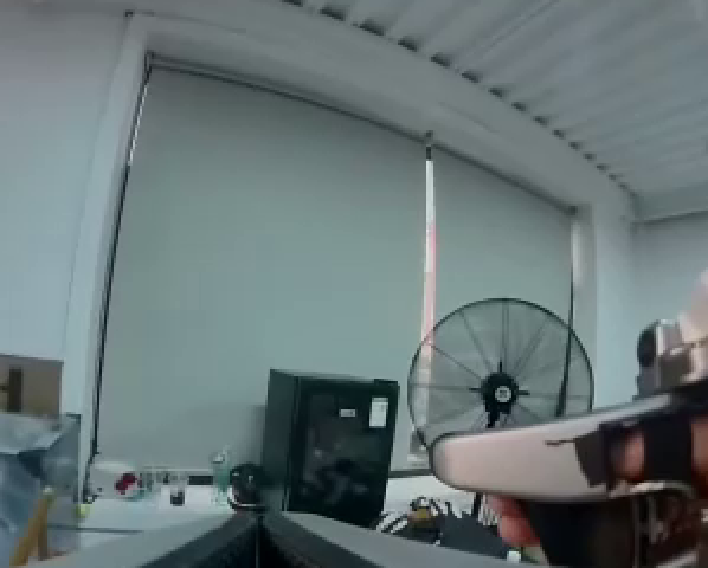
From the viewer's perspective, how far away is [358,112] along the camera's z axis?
222.1 cm

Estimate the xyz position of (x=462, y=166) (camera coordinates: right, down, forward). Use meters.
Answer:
(0.801, -0.848, 2.647)

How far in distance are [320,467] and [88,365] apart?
1.016 m

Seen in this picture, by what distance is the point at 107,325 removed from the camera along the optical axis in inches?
53.01

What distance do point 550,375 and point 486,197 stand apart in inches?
63.95

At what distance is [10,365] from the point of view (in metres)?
0.919

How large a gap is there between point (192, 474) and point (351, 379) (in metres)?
0.953

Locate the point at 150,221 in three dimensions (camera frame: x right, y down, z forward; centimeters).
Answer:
(-94.5, -32.8, 151.8)

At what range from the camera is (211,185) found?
5.573ft

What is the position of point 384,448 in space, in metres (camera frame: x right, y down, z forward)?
(0.132, 0.594, 1.243)

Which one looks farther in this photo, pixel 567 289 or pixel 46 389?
pixel 567 289

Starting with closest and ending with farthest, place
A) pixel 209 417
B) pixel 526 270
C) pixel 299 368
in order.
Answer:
pixel 209 417, pixel 299 368, pixel 526 270

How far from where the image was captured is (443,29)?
2.011 meters

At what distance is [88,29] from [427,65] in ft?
6.410

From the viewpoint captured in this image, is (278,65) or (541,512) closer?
(541,512)

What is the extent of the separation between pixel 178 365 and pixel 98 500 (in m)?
0.723

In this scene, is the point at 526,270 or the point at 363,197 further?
the point at 526,270

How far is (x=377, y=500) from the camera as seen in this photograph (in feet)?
3.957

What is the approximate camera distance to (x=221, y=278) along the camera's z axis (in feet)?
5.412

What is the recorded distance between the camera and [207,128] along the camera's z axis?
1.734m

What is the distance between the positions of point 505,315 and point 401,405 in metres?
0.869

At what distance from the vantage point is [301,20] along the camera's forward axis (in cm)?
181.1

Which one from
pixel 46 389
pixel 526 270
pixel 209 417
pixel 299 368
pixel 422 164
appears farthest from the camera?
pixel 526 270
